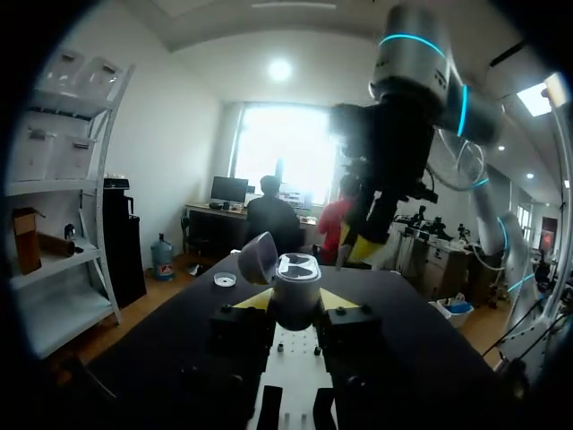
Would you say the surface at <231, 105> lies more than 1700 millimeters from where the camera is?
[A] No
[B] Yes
[B]
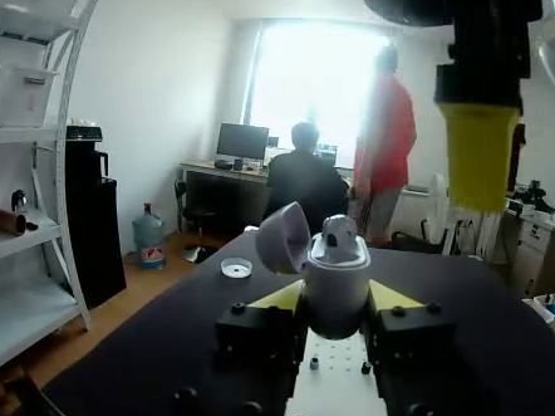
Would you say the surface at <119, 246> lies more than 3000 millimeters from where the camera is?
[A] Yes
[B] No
[B]
